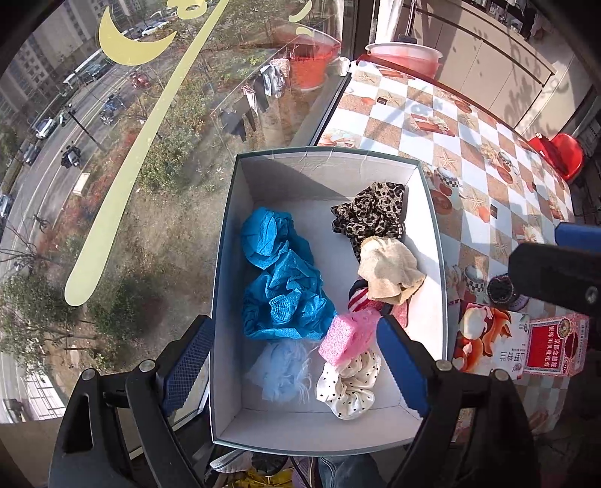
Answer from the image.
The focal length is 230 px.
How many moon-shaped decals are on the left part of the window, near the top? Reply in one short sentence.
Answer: There is one moon-shaped decal.
Taking depth into account, what's the distance between the dotted white scrunchie near (348, 383) and the pink foam block near (344, 338)? Report lengths in inches. No need to be exact. Leave out the unit.
Answer: 4
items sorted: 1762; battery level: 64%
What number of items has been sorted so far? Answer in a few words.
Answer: 1762 items
does the leopard scrunchie near (372, 214) sit closer to the lens than the pale blue tuft near (282, 368) does
Yes or no?
Answer: no
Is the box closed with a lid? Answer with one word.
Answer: No
how about the dotted white scrunchie near (348, 383), is it farther than 6 inches from the camera
Yes or no?
Answer: yes
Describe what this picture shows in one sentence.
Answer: A gripper is held over an open box of crumpled blue plastic, scrunchies and other soft items, beside a window overlooking a street and a table with a checkered cloth.
How much distance separates the camera from the pink foam block near (344, 338)? Report lengths in inches. No need to be exact. Leave out the unit.
Answer: 7
